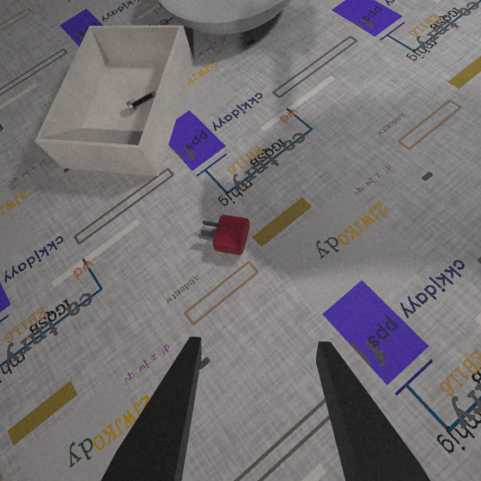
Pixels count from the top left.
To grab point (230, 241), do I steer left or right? Left
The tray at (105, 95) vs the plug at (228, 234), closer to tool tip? The plug
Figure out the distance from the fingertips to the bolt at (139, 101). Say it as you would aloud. Thirty centimetres
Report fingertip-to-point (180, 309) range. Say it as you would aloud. Fourteen centimetres
